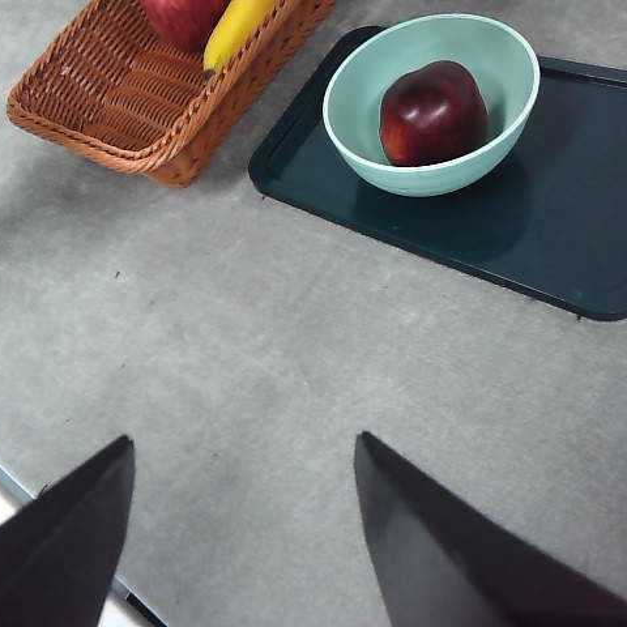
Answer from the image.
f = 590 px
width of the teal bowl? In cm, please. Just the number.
11.8

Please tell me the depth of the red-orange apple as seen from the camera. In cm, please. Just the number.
47.9

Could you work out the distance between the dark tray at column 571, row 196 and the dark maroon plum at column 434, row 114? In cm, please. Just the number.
9.3

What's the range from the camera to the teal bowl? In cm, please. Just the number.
35.4

